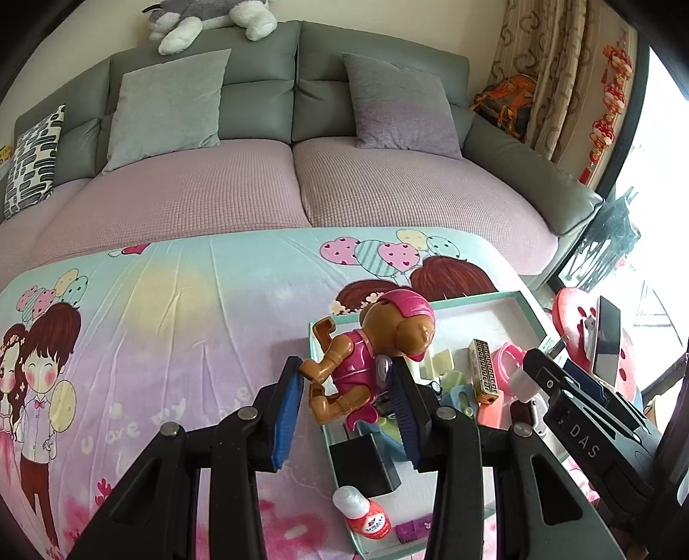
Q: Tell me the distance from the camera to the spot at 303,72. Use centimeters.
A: 70.5
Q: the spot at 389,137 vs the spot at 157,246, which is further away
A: spot at 389,137
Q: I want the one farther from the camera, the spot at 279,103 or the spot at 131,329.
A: spot at 279,103
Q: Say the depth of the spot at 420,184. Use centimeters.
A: 56.9
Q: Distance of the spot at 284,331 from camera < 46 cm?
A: Yes
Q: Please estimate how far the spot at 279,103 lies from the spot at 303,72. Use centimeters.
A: 17.7
